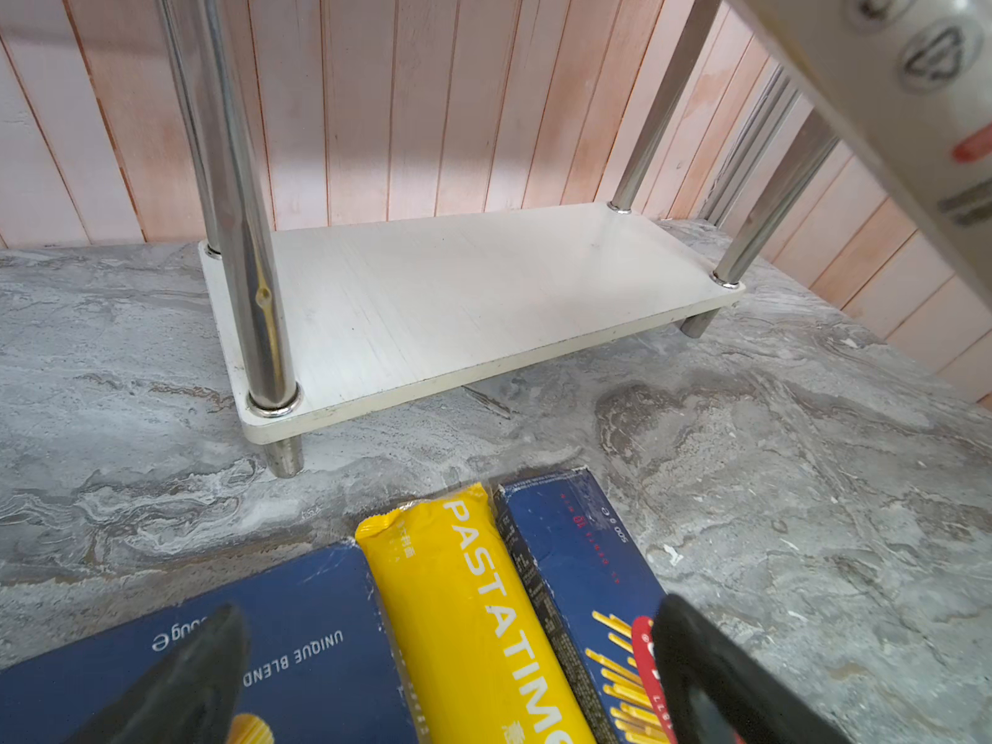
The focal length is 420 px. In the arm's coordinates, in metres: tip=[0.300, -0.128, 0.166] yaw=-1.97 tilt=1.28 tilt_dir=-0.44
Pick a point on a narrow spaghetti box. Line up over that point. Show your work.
Narrow spaghetti box: pixel (594, 593)
Spot straight below the gripper: (414, 711)
Error right in the picture: about 0.098 m
Error up in the picture: about 0.056 m
Picture right, in the arm's axes = (cos(yaw), sin(yaw)) = (cos(-1.97), sin(-1.97)) = (-0.389, -0.921)
Picture up, in the arm's axes = (-sin(yaw), cos(yaw)) = (0.921, -0.389)
Move = error right * picture right + error up * picture up = 0.098 * (-0.389, -0.921) + 0.056 * (0.921, -0.389) = (0.013, -0.112) m
Goal = tip + move = (0.300, -0.128) + (0.013, -0.112) = (0.313, -0.240) m
Distance to move = sqrt(0.013^2 + (-0.112)^2) = 0.113 m
Lined up before the move (within 0.02 m)? 0.113 >= 0.02, so no
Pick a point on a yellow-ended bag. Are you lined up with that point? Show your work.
Yellow-ended bag: pixel (483, 668)
Spot straight below the gripper: (414, 711)
Error right in the picture: about 0.036 m
Error up in the picture: about 0.025 m
Picture right, in the arm's axes = (cos(yaw), sin(yaw)) = (cos(-1.97), sin(-1.97)) = (-0.389, -0.921)
Picture up, in the arm's axes = (-sin(yaw), cos(yaw)) = (0.921, -0.389)
Move = error right * picture right + error up * picture up = 0.036 * (-0.389, -0.921) + 0.025 * (0.921, -0.389) = (0.009, -0.043) m
Goal = tip + move = (0.300, -0.128) + (0.009, -0.043) = (0.309, -0.171) m
Distance to move = sqrt(0.009^2 + (-0.043)^2) = 0.044 m
Lined up (within 0.02 m)? 0.044 >= 0.02, so no
